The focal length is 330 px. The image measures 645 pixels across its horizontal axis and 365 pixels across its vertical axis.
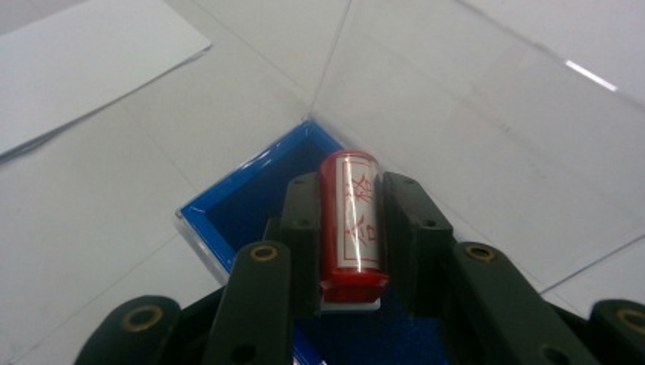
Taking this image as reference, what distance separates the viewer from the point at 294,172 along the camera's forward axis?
0.555 feet

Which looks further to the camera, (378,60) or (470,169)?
(378,60)

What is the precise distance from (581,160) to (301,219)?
199 millimetres

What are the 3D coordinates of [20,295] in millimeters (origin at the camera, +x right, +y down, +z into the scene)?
(-139, 52, 151)

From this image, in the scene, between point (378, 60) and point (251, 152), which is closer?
point (251, 152)

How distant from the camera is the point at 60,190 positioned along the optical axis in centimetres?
17.6

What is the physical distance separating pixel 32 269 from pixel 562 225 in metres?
0.27

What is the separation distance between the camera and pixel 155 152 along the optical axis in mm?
189

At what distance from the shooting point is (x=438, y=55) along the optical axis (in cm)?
23.3

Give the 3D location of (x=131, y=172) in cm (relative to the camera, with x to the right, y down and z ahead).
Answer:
(-10.6, -0.5, 18.3)

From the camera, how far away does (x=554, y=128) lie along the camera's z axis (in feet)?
0.68

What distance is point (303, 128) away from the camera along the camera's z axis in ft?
0.59

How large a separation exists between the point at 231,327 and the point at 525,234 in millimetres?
173

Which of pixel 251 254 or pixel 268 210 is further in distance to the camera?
pixel 268 210

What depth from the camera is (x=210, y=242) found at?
149 mm

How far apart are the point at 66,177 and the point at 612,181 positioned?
0.31 metres

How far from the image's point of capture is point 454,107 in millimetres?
211
